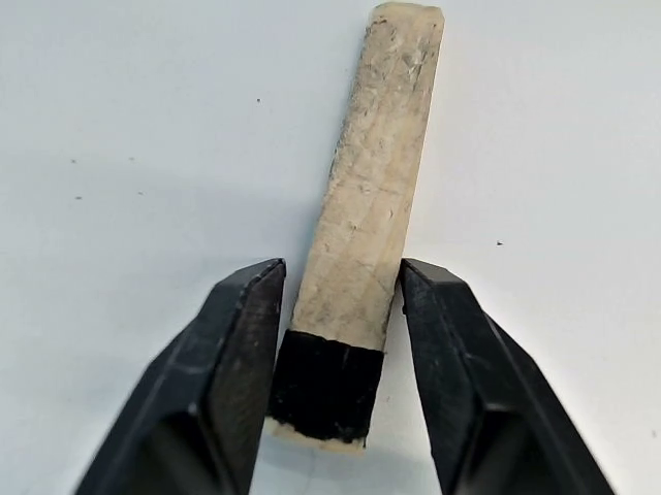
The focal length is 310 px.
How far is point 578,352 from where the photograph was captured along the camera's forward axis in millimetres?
103

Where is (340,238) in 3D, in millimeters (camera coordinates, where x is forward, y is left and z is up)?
(95, -1, 6)

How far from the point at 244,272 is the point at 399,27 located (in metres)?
0.10

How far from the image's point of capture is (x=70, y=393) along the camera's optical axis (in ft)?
0.32

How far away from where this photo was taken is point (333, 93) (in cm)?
11.4

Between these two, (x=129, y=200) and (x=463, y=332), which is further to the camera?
(x=129, y=200)

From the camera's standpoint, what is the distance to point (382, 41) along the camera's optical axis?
10.6 cm

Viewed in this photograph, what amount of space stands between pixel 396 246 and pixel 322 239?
0.02 m

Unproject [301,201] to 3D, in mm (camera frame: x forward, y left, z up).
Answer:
(110, 12, 20)

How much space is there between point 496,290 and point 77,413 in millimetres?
140

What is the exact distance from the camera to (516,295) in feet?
0.35

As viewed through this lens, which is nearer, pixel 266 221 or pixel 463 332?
pixel 463 332

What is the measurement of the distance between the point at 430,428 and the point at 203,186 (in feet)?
0.33

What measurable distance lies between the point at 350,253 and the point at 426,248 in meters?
0.03

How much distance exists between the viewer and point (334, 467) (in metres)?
0.10

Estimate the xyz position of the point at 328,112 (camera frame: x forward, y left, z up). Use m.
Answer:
(0.113, 0.003, 0.053)

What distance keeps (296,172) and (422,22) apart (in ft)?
0.21

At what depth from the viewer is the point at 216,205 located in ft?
0.36

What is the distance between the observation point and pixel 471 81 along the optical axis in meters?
0.11

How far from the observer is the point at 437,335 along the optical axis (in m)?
0.07

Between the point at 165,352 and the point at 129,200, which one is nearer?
the point at 165,352
